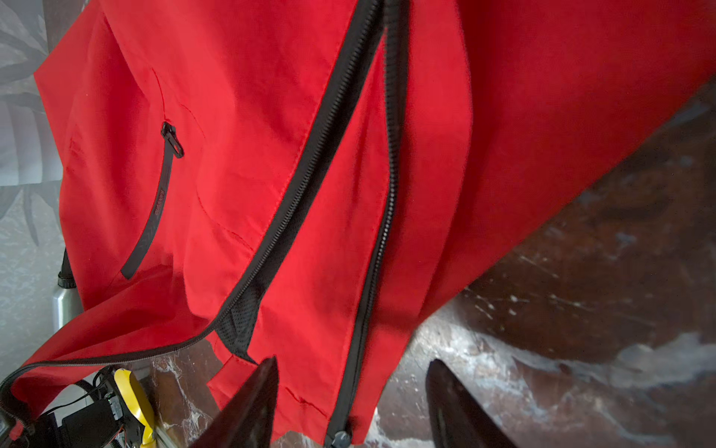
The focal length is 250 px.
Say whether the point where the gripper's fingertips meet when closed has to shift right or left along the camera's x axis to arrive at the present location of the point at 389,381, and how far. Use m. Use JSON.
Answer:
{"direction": "right", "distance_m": 0.023}

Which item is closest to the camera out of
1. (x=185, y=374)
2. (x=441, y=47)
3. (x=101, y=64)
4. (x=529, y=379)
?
(x=441, y=47)

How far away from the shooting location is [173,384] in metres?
0.30

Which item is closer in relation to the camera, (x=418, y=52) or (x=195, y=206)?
(x=418, y=52)

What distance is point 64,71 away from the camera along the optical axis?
241 mm

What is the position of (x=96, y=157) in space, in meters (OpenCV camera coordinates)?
(-0.236, -0.060, 0.235)

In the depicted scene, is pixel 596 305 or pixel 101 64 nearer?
pixel 596 305

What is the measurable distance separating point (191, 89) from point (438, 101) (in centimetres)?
14.6

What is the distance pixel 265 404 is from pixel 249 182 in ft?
0.29

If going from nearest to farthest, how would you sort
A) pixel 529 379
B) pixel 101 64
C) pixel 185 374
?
pixel 529 379 < pixel 101 64 < pixel 185 374

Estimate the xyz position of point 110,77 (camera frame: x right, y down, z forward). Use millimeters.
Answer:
(-203, -119, 213)

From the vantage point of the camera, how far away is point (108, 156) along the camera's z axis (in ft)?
0.77

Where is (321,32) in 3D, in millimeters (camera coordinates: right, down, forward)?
(-11, -70, 96)

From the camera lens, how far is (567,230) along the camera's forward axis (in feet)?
0.29

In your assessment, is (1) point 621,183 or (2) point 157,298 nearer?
(1) point 621,183

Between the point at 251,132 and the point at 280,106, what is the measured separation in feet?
0.06

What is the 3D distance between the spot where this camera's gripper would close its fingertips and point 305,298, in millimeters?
39

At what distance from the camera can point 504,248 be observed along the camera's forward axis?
0.307ft

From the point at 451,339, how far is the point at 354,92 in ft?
0.36

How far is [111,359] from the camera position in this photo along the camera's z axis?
7.50 inches

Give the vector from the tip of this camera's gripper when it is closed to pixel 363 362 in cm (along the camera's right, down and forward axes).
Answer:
(0.9, 1.3, 3.1)

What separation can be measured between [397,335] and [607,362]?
0.07 metres

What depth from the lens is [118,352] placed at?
19.6cm

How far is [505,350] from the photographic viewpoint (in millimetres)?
104

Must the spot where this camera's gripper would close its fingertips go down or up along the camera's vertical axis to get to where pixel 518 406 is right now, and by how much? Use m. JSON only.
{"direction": "down", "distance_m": 0.019}

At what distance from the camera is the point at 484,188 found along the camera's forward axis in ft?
0.28
